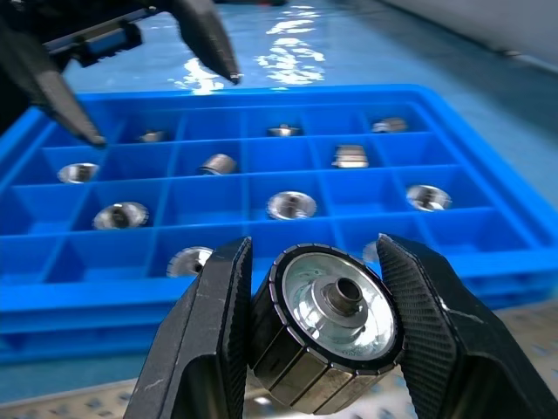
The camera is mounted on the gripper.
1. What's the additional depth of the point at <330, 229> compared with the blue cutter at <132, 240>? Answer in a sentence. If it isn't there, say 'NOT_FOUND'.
NOT_FOUND
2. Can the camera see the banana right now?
No.
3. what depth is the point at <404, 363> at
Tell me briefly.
8.0 centimetres, roughly.
